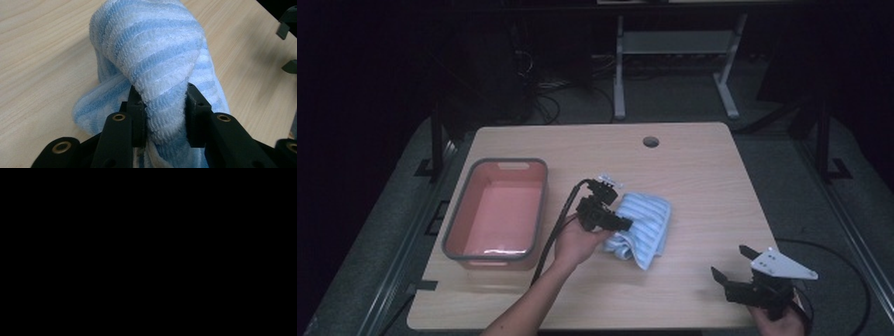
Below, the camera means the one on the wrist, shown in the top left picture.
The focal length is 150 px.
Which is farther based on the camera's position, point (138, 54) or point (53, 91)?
point (53, 91)

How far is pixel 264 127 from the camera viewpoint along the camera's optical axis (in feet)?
0.721

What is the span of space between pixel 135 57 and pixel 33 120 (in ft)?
0.426

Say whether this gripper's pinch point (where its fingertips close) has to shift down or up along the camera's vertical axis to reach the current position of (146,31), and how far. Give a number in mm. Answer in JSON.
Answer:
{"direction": "up", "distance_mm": 37}

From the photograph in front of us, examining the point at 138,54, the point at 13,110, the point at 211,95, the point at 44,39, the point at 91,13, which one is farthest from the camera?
the point at 91,13

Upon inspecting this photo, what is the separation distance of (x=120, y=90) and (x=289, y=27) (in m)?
0.397

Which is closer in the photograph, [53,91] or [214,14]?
[53,91]

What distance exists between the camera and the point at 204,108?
0.075 meters

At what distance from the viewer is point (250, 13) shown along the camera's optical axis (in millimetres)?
299

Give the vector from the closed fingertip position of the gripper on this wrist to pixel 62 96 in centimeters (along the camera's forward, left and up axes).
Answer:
(4.4, 9.9, -0.6)

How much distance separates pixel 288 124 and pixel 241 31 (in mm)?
172

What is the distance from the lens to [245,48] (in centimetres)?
26.3

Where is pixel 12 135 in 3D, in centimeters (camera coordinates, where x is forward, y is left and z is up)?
(13.5, 12.2, -4.6)

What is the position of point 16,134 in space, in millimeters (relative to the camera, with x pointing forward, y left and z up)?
(136, 119, -46)

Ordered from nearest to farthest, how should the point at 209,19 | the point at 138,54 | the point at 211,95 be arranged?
the point at 138,54
the point at 211,95
the point at 209,19

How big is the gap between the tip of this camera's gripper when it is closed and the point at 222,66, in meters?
0.163

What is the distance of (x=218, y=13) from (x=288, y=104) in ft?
0.635

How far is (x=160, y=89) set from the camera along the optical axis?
80 mm

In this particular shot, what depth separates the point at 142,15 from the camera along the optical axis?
0.277 ft

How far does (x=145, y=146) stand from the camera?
0.086 metres

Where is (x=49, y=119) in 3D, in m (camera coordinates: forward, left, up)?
(0.148, 0.097, -0.035)

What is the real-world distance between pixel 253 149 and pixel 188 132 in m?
0.033

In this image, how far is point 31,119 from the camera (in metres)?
0.143

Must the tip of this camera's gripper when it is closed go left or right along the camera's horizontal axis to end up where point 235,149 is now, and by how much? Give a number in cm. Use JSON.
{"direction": "right", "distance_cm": 2.1}

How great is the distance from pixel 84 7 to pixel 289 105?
34.6 cm

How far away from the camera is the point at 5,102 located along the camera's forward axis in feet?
0.465

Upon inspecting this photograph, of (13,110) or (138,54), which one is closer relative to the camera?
(138,54)
